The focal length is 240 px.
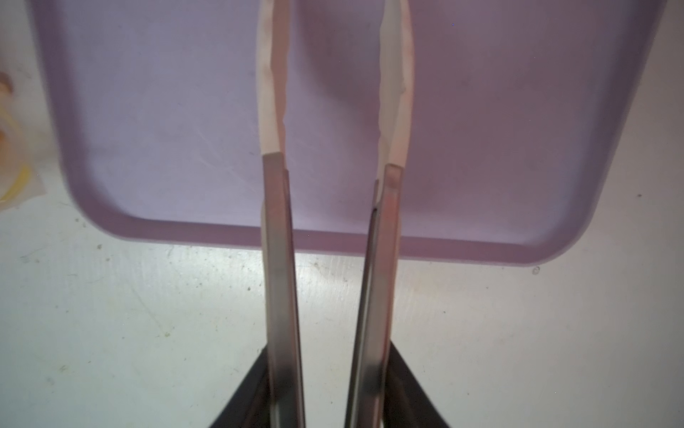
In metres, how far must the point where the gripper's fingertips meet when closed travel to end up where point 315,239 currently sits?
0.076

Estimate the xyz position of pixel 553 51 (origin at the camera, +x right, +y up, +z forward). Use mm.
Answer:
(125, 85, 135)

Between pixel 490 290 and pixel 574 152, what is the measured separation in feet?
0.320

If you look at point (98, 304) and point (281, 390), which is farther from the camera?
point (98, 304)

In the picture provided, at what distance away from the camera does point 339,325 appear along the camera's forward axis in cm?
18.1

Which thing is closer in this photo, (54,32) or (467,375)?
(54,32)

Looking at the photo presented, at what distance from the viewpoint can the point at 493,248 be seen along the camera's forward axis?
0.164m

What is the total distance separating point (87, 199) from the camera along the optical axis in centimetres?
15.1

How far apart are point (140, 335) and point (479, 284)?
0.256 meters

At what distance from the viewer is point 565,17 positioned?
130mm

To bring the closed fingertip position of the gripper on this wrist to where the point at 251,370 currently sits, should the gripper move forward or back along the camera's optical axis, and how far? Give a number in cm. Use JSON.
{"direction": "back", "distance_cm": 1.9}

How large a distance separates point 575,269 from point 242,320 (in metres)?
0.243

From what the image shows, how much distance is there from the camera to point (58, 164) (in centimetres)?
14.9

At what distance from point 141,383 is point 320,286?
0.168 metres

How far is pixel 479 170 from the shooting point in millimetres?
151

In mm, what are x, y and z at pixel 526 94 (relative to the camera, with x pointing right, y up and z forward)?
(114, 65, 140)

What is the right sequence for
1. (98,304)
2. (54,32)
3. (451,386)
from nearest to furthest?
(54,32)
(98,304)
(451,386)

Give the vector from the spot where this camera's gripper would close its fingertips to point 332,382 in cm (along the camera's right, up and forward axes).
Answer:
(0.0, -7.8, 10.0)

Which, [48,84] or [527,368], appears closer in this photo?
[48,84]

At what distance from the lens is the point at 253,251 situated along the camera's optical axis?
16.4 cm

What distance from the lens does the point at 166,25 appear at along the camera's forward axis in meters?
0.129

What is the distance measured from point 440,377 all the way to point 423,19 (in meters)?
0.235

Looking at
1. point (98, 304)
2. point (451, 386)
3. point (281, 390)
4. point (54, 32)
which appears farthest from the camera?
point (451, 386)

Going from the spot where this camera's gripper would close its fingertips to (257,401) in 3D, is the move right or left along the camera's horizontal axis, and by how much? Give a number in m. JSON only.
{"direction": "left", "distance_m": 0.021}

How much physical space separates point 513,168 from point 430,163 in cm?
5.3

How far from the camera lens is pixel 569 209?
15.3cm

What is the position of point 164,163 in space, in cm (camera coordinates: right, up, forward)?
(-10.4, 2.8, 14.8)
